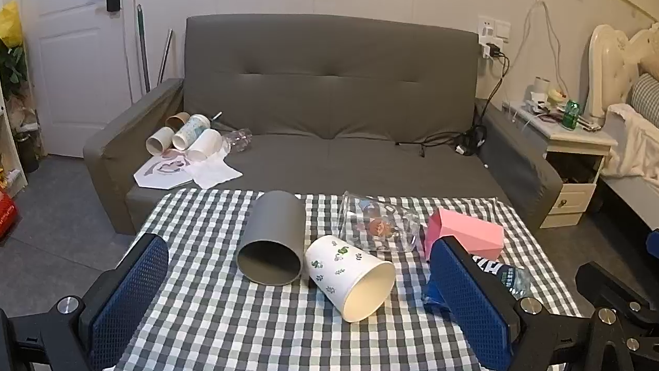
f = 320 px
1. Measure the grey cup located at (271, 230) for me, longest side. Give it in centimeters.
Estimated 11.4 cm.
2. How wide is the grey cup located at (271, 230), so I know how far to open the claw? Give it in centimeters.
6.8 cm wide.
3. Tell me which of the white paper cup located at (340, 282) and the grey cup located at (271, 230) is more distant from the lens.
It's the grey cup.
